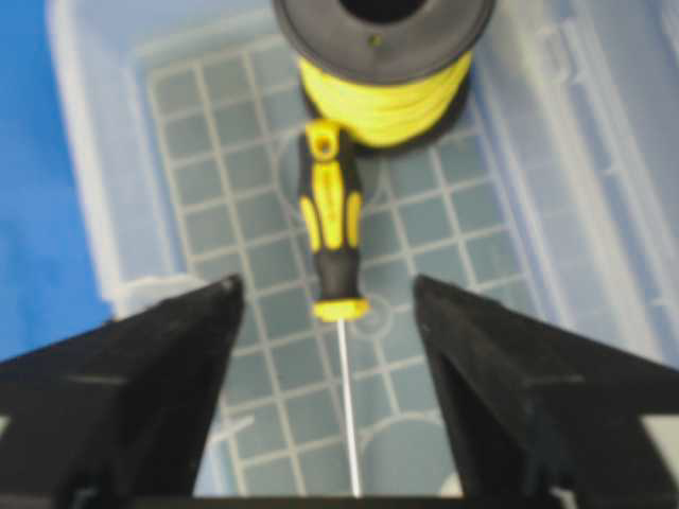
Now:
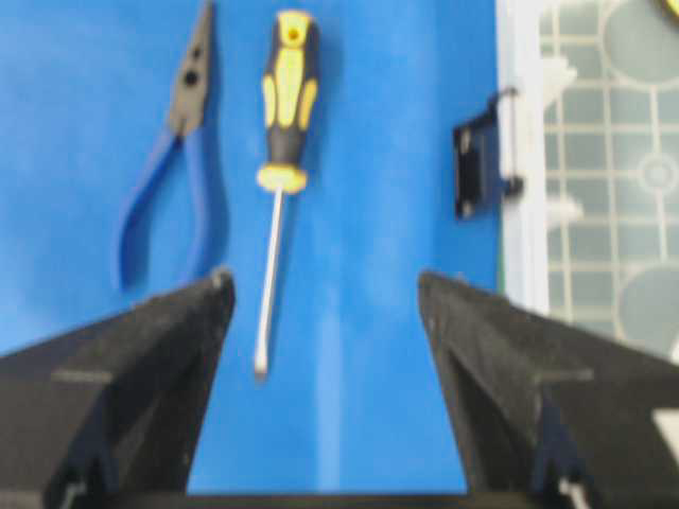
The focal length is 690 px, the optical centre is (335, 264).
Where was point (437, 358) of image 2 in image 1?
on the gripper
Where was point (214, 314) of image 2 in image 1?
on the gripper
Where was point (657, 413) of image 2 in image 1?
on the gripper
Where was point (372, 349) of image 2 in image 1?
out of view
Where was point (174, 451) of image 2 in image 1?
on the gripper
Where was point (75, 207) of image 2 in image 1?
out of view
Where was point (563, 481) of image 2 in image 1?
on the gripper
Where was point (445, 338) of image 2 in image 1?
on the gripper
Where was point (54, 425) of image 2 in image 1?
on the gripper
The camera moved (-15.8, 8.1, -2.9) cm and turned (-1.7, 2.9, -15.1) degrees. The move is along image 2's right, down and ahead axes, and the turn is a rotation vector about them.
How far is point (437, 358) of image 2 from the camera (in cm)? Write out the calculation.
Same point in image 1: it moves with the camera, so can't triangulate
Estimated depth ≈ 14.3 cm
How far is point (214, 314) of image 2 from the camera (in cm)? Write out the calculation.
Same point in image 1: it moves with the camera, so can't triangulate
Estimated depth ≈ 14.0 cm
